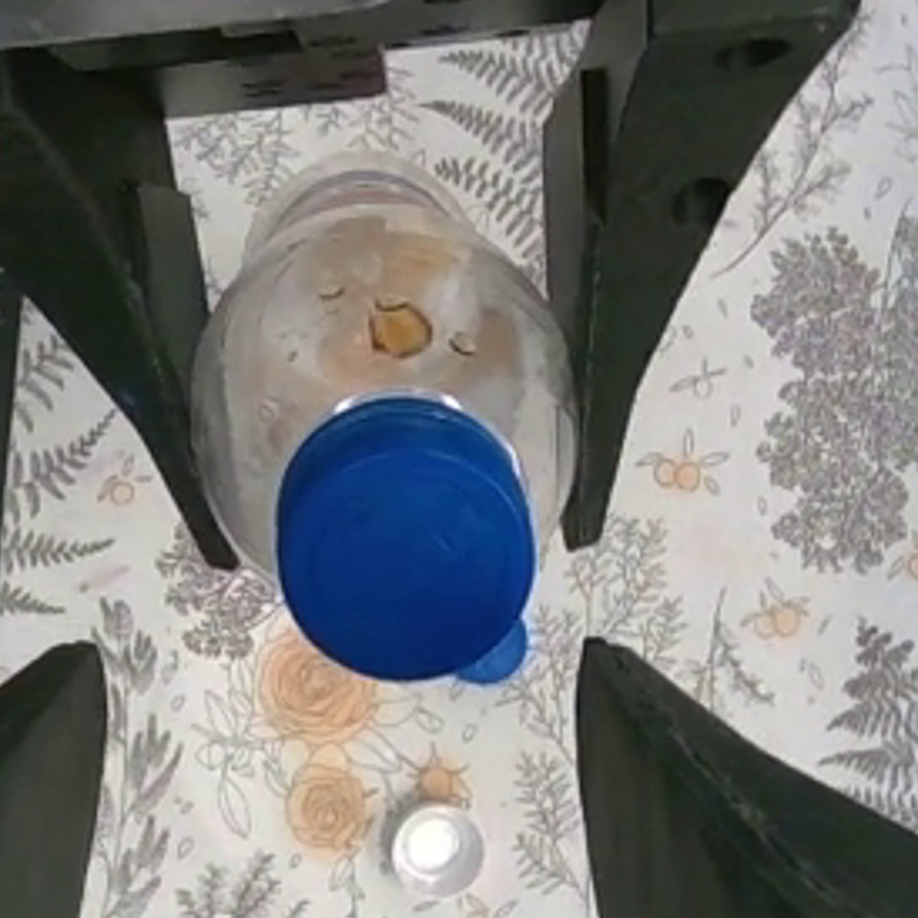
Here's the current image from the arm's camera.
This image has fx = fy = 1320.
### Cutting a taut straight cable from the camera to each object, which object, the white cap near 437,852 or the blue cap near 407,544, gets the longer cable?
The white cap.

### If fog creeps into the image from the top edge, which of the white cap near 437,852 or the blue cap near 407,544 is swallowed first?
The blue cap.

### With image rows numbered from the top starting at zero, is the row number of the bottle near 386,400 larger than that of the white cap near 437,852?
No.

